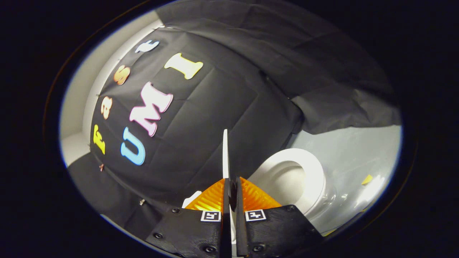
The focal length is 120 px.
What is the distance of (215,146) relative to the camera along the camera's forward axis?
76.2 cm

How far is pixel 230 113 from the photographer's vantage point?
2.394 feet

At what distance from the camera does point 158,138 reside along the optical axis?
723 mm

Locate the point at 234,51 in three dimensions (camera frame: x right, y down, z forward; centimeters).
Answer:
(1.2, -67.6, 65.4)

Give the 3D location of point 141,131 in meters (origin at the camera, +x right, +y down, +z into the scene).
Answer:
(-0.696, -0.018, 0.703)

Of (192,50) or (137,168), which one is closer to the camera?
(192,50)

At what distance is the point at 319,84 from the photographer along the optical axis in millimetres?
491

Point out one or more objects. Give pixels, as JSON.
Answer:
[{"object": "small yellow scrap", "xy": [366, 179]}, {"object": "white toilet seat", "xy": [315, 172]}, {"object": "light wall", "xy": [76, 107]}, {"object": "open bowl", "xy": [283, 182]}, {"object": "white toilet lid", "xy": [225, 154]}, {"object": "pale glossy floor", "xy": [358, 154]}]

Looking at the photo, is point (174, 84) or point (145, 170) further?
point (145, 170)

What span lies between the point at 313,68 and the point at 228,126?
0.665 m

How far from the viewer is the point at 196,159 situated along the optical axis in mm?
772

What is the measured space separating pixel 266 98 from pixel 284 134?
329 millimetres

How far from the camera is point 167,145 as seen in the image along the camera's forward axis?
0.737m

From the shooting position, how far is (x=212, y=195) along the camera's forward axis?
10.1cm

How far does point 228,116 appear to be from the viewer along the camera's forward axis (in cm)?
73.1

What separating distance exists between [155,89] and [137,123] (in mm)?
329

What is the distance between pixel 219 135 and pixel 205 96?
296 millimetres
